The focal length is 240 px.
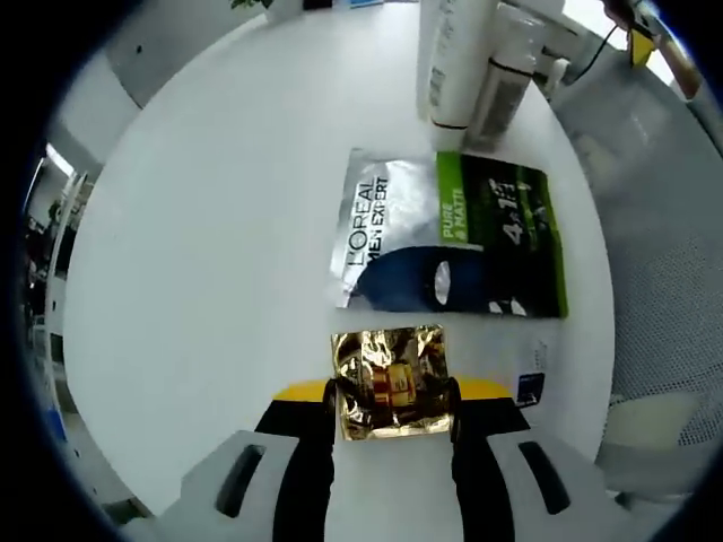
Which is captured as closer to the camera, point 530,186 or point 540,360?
point 540,360

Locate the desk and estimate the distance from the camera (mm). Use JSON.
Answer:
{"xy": [226, 226], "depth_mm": 153}

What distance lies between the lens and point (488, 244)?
139mm

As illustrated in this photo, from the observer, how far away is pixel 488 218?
14.2cm

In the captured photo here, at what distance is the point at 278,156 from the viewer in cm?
16.8

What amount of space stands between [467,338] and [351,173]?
5.23 inches

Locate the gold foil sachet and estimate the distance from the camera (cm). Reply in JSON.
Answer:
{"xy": [392, 382], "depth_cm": 12.3}

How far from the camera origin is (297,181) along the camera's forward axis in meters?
0.159

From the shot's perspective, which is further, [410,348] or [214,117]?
[214,117]

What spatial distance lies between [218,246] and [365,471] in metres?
0.186

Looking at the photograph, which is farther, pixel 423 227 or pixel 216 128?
pixel 216 128

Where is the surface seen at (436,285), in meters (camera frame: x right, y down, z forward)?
(0.030, 0.004, 0.135)

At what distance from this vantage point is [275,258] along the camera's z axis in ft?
0.475

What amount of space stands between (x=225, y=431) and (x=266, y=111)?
0.301 metres

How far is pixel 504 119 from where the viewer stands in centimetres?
12.4

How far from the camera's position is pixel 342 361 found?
0.419ft

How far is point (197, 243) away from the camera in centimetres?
15.2

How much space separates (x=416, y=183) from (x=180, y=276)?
202 millimetres

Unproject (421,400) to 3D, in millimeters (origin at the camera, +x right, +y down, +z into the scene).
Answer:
(21, 68, 119)
